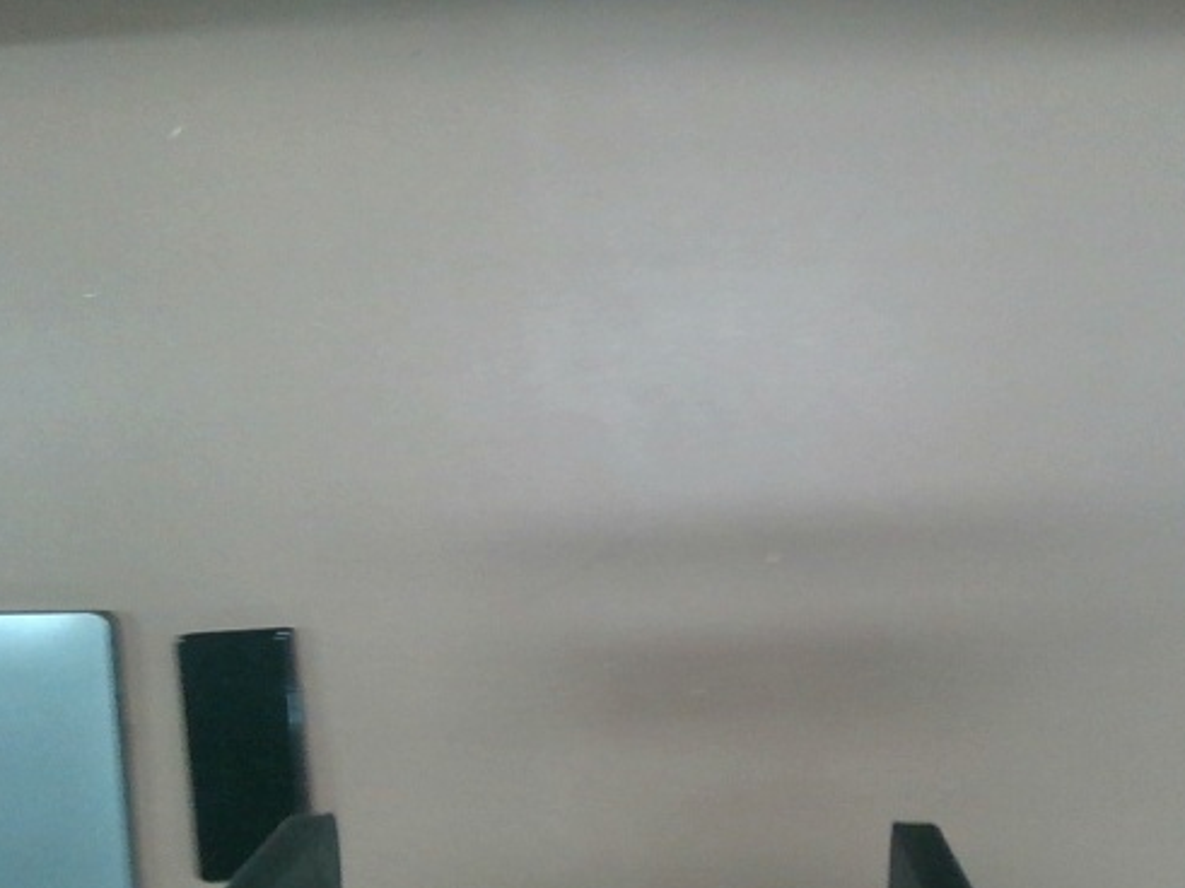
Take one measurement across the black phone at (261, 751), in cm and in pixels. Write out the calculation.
True size ≈ 7.4 cm
Edge pixels: (190, 758), (305, 747)
Size in pixels = √((305 - 190)² + (758 - 747)²) = 116 px
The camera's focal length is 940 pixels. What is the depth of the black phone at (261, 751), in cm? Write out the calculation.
Depth = focal length × true size / size in pixels = 940 × 7.4 / 116 = 60.0 cm
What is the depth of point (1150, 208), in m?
0.538
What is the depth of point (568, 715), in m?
0.572
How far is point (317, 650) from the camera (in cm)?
57.3
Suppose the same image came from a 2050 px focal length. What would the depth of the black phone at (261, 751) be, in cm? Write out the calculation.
Depth = focal length × true size / size in pixels = 2050 × 7.4 / 116 = 130.8 cm
